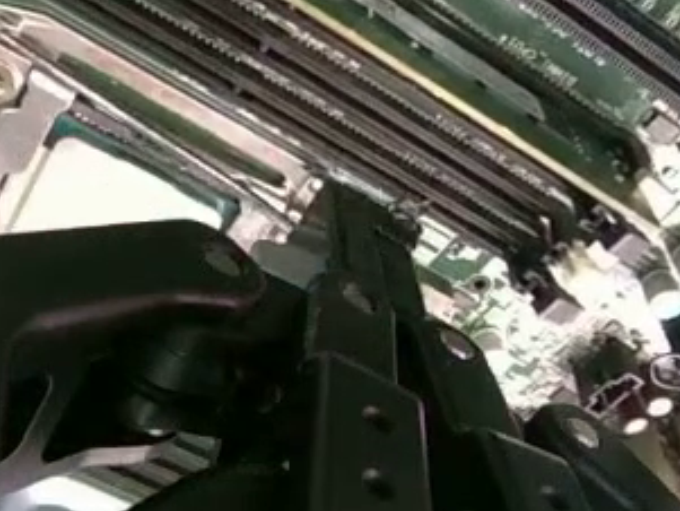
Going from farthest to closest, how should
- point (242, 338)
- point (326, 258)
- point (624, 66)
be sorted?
point (624, 66) → point (326, 258) → point (242, 338)

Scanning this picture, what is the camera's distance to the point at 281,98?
17.8 centimetres

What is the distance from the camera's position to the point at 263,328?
111 millimetres

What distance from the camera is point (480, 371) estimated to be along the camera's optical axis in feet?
0.404

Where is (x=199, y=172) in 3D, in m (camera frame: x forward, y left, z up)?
(0.188, 0.030, 0.017)

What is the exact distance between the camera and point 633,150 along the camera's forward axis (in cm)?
17.9

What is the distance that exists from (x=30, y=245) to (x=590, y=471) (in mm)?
72

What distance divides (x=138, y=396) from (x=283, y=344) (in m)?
0.019

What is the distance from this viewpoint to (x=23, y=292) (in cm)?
8.6

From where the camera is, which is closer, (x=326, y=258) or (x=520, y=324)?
(x=326, y=258)

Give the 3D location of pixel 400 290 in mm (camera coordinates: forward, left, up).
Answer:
(134, -9, -5)

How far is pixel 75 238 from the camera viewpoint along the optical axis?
3.90 inches

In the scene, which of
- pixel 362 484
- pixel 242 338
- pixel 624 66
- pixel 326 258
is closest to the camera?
pixel 362 484

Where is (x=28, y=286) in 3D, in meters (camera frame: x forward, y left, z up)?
(0.088, 0.031, -0.003)

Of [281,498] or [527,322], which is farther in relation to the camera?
[527,322]

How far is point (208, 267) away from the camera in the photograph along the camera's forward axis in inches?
4.24

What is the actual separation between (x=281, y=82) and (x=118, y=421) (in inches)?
3.76

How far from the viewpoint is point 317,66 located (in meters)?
0.174

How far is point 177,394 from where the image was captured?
0.105 metres

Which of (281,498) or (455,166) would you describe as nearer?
(281,498)

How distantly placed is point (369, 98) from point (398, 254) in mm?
44

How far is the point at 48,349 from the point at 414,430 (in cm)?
3.8

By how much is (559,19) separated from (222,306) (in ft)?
0.299
